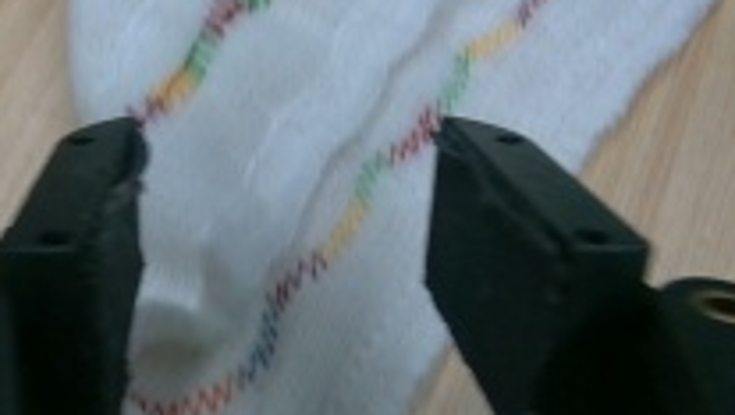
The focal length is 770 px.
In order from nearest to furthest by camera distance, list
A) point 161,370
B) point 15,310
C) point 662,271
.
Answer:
point 15,310, point 161,370, point 662,271

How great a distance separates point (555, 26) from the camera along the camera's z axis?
0.167 m

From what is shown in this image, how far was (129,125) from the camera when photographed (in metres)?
0.100

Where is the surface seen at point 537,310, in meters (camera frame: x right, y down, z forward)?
(0.017, 0.010, 0.082)

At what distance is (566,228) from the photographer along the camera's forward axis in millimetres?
80

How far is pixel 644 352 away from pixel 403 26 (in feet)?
0.313

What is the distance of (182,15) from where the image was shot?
5.89 inches

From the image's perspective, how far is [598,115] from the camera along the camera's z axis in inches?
6.27

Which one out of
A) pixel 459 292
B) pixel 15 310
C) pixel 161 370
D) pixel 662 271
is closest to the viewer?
pixel 15 310

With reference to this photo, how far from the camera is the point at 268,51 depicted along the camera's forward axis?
149mm

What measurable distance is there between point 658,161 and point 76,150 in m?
0.111

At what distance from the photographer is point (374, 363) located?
0.440 feet

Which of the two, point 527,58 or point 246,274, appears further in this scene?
point 527,58

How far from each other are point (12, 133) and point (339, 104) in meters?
0.064

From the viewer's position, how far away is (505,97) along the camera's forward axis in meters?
0.158

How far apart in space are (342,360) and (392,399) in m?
0.010

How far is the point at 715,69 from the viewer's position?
167 mm

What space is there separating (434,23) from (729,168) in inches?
2.43

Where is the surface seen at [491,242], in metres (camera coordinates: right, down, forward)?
(0.014, 0.004, 0.091)

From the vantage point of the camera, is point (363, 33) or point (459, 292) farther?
point (363, 33)

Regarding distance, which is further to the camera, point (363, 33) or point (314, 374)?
point (363, 33)

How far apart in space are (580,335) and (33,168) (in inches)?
4.11

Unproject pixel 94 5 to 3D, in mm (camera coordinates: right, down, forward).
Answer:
(-56, -41, 150)
